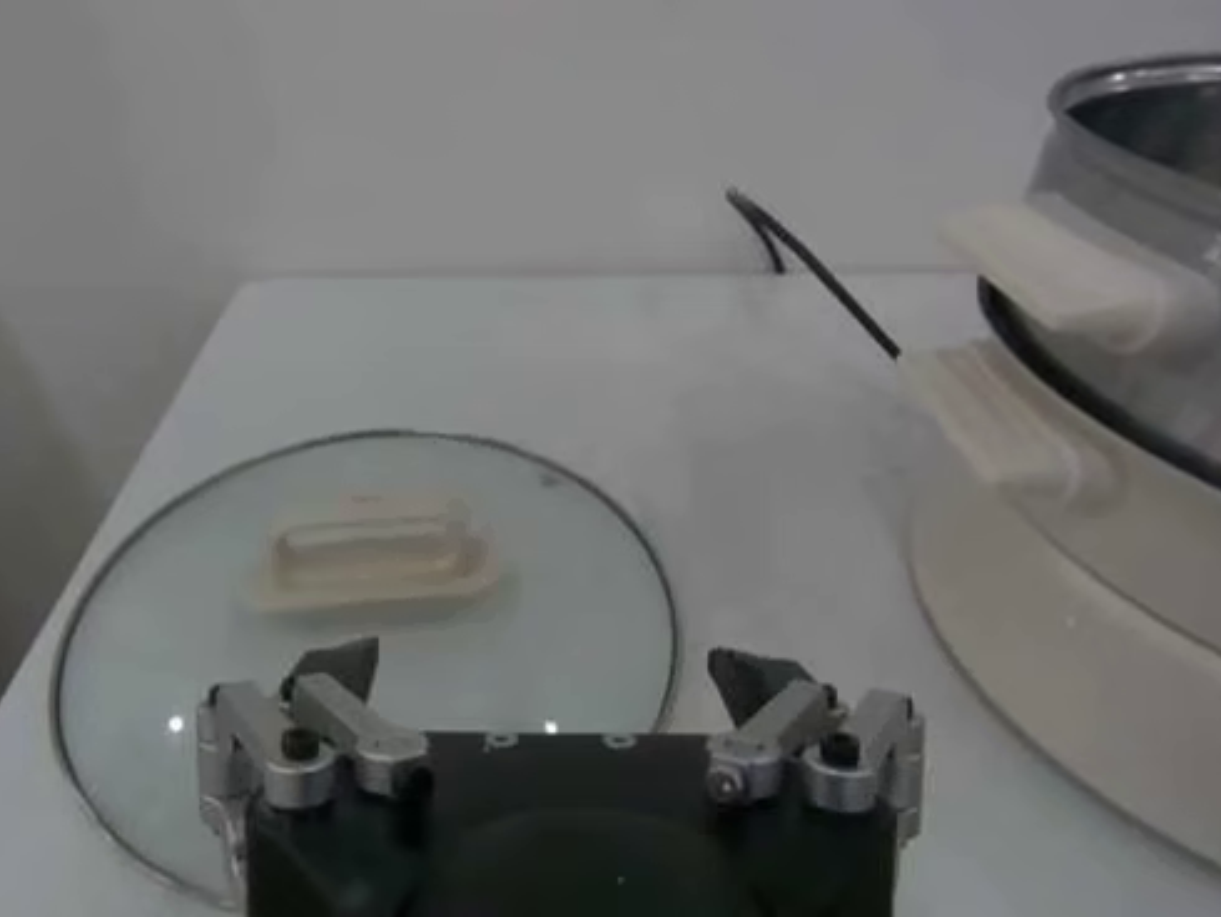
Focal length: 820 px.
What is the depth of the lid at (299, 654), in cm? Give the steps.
Actual size ~ 28.1 cm
Edge pixels: (57, 752), (631, 522)
Size in pixels = sqrt((631 - 57)**2 + (752 - 522)**2) = 618 px
Depth = focal length * actual size / size in pixels = 820 * 28.1 / 618 = 37.3 cm
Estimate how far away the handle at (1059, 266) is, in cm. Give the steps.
Actual size ~ 7.7 cm
Edge pixels: (962, 212), (1191, 339)
Size in pixels = sqrt((1191 - 962)**2 + (339 - 212)**2) = 262 px
Depth = focal length * actual size / size in pixels = 820 * 7.7 / 262 = 24.1 cm
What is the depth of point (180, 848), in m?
0.298
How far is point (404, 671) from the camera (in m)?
0.357
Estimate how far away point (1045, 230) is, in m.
0.258
